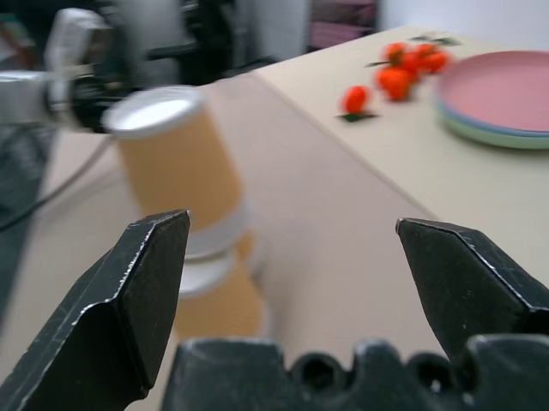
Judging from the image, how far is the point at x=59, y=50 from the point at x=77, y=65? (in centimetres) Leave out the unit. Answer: 2.2
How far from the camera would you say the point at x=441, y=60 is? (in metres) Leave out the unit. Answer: 0.531
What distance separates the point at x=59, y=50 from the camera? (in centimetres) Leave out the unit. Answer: 33.9
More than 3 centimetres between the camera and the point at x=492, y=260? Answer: yes
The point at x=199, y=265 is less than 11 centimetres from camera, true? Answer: no
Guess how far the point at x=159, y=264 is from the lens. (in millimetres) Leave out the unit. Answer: 74
